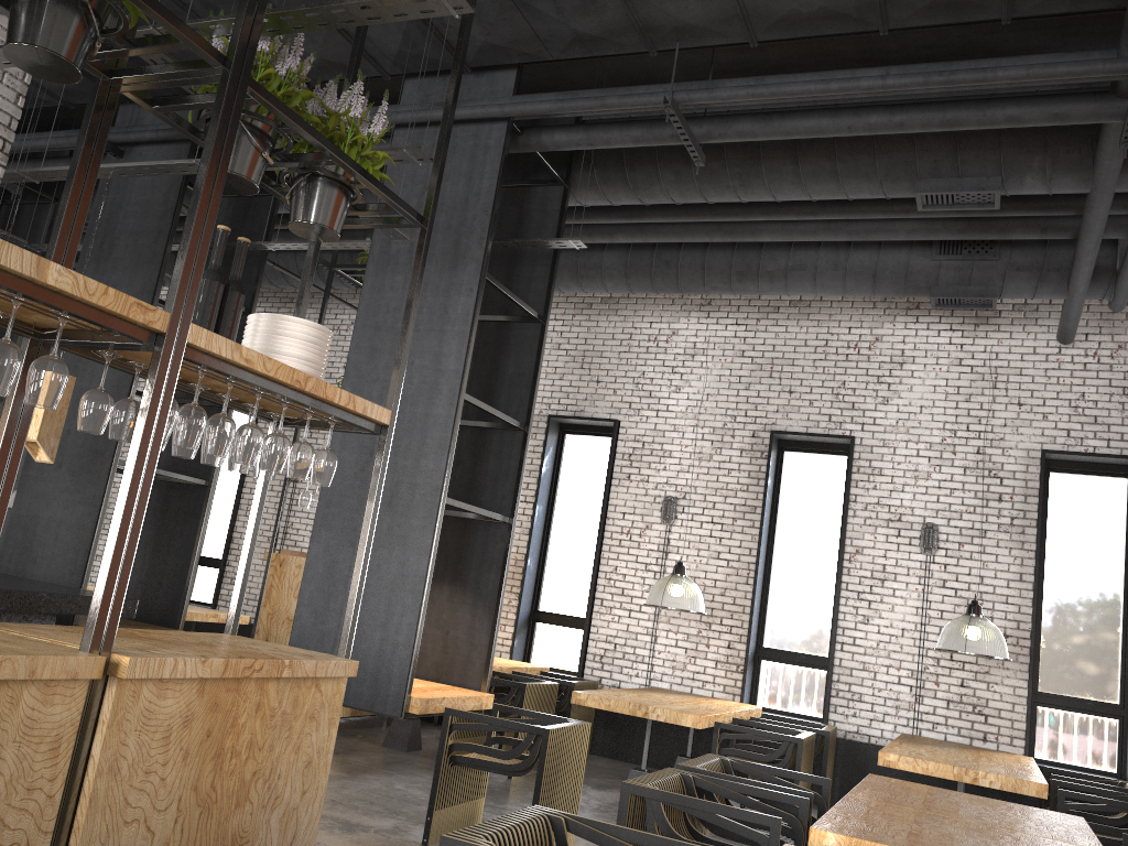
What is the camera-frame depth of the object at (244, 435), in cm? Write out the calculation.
Edges: (258, 397), (232, 470)
Physical size across the line of sight ~ 30.5 cm
Size in pixels = sqrt((258 - 232)**2 + (470 - 397)**2) = 77 px
Focal length ~ 980 px
Distance from the camera = focal length * physical size / size in pixels = 980 * 30.5 / 77 = 388.2 cm
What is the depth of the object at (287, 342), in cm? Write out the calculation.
Edges: (243, 338), (331, 333)
Physical size across the line of sight ~ 35.0 cm
Size in pixels = sqrt((331 - 243)**2 + (338 - 333)**2) = 88 px
Distance from the camera = focal length * physical size / size in pixels = 980 * 35.0 / 88 = 389.8 cm
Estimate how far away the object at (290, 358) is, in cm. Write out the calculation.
Edges: (260, 351), (328, 351)
Physical size across the line of sight ~ 27.0 cm
Size in pixels = 328 - 260 = 68 px
Distance from the camera = focal length * physical size / size in pixels = 980 * 27.0 / 68 = 389.1 cm
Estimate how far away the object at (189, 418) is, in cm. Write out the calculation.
Edges: (201, 377), (178, 457)
Physical size across the line of sight ~ 30.7 cm
Size in pixels = sqrt((201 - 178)**2 + (457 - 377)**2) = 83 px
Distance from the camera = focal length * physical size / size in pixels = 980 * 30.7 / 83 = 362.5 cm
